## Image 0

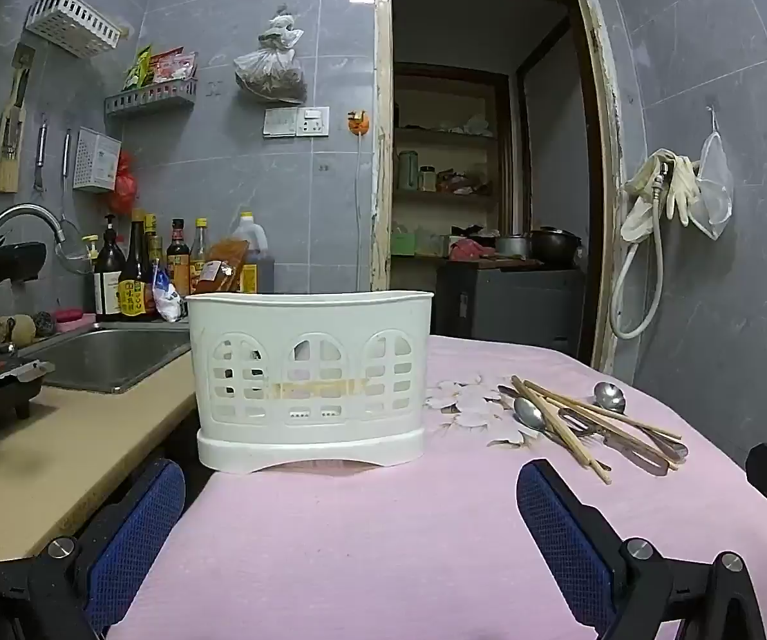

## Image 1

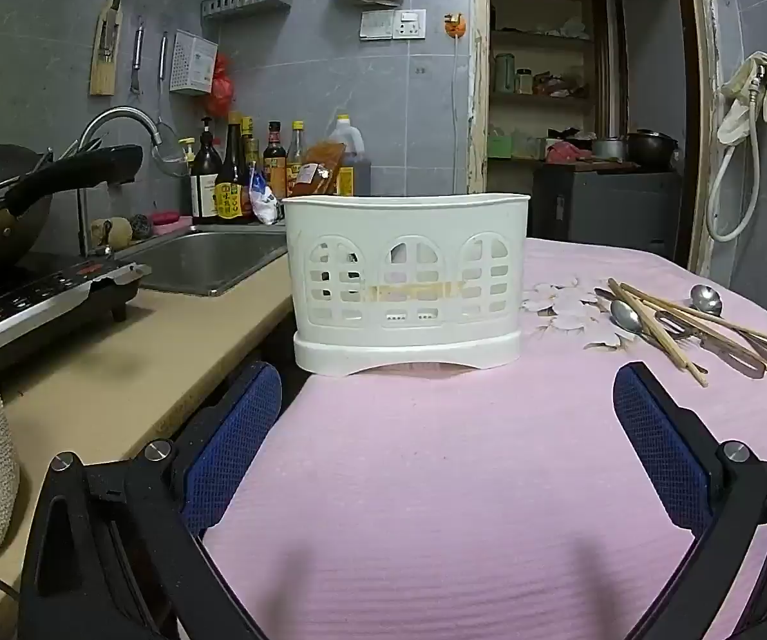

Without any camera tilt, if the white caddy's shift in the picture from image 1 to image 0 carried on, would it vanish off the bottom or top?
bottom
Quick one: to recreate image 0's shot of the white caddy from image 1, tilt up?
yes
